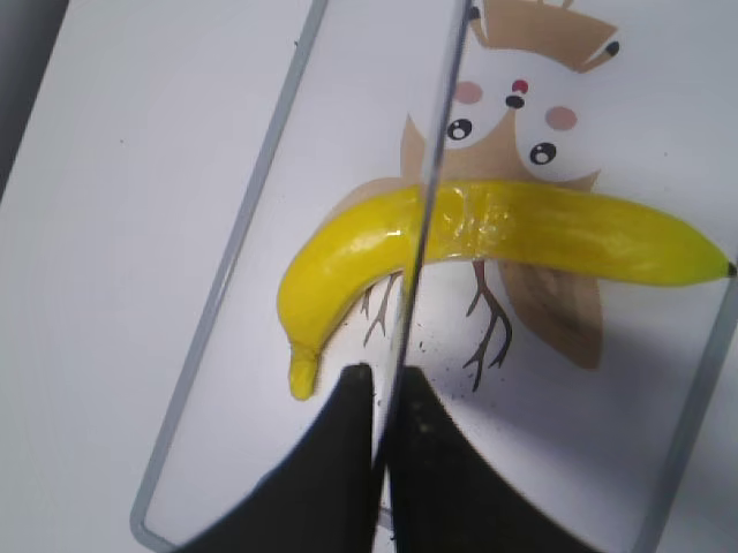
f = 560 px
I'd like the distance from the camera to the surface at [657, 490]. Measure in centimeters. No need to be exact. I'd say 23 centimeters.
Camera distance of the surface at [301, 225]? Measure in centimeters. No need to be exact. Approximately 27 centimeters.
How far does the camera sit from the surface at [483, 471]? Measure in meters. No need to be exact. 0.08 meters or so.
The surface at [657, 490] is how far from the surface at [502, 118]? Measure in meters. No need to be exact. approx 0.17 meters
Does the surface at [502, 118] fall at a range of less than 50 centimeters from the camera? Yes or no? Yes
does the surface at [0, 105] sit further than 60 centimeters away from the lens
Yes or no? No
